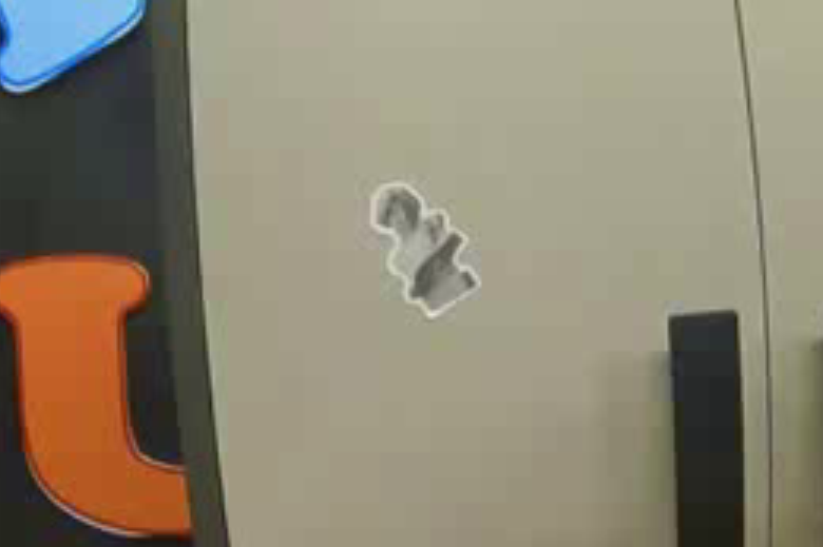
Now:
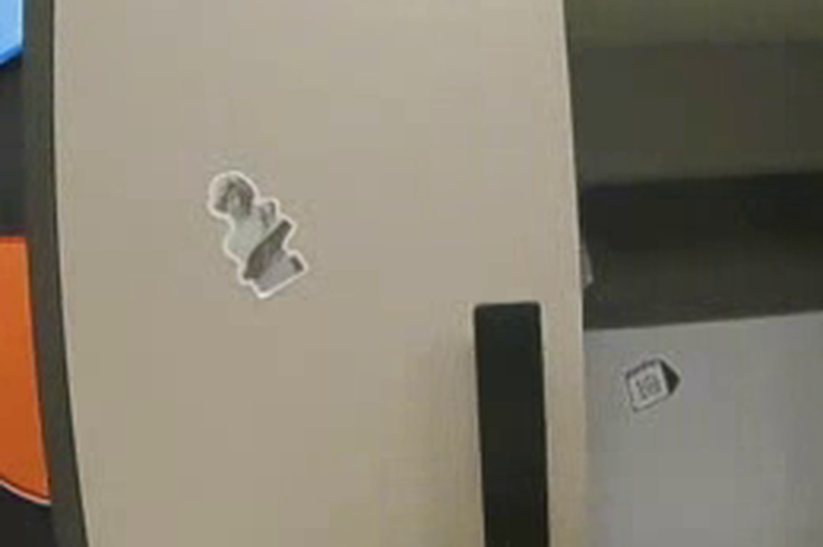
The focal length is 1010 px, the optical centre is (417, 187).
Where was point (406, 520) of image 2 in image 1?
[589, 543]
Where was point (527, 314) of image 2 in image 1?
[724, 324]
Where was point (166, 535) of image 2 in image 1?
out of view
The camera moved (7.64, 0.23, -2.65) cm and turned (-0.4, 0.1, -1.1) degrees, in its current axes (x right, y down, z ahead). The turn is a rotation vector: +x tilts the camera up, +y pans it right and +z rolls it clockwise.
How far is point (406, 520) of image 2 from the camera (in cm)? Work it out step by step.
Match in image 1: (589, 543)
Lens distortion: too large to triangulate
Estimated depth ≈ 46.4 cm
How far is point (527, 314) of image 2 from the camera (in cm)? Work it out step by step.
Match in image 1: (724, 324)
Lens distortion: too large to triangulate
Estimated depth ≈ 43.5 cm
